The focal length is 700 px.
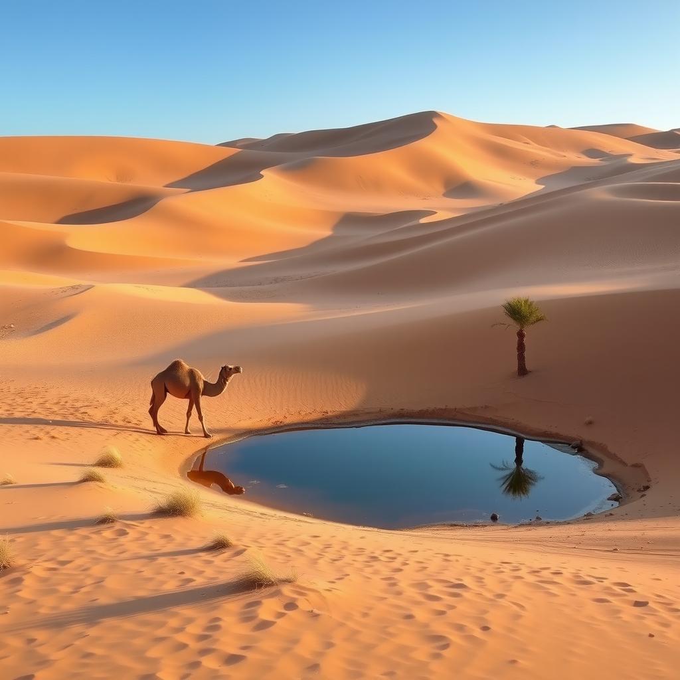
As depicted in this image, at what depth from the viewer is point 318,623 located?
4891 mm

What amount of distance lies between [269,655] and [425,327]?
15.1 metres

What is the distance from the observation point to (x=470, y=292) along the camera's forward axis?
2645 cm

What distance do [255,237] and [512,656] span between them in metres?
52.2

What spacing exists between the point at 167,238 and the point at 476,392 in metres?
41.4

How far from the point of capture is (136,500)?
27.5ft

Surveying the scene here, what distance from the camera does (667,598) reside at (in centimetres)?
568

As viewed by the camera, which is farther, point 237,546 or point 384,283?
point 384,283

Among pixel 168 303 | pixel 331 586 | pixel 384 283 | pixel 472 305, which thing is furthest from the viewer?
pixel 384 283

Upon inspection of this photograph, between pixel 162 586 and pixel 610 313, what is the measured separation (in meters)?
14.7

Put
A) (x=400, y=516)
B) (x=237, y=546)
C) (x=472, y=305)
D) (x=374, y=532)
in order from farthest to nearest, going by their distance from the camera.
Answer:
1. (x=472, y=305)
2. (x=400, y=516)
3. (x=374, y=532)
4. (x=237, y=546)

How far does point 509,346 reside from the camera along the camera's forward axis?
1750 cm

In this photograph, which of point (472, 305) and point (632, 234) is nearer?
point (472, 305)

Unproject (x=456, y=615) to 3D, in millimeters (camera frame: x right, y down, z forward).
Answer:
(867, 2047, 5195)

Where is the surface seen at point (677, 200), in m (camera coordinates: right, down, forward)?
(17.63, -7.26, 36.47)

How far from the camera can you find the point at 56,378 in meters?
18.0

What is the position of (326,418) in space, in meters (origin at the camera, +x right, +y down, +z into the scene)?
(-0.30, 1.73, 15.35)

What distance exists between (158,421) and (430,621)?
10187mm

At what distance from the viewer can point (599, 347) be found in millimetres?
16328

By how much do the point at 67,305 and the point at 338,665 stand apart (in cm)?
2424

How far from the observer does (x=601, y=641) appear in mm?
4805

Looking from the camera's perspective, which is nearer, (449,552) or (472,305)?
(449,552)

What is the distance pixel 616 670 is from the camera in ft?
14.4
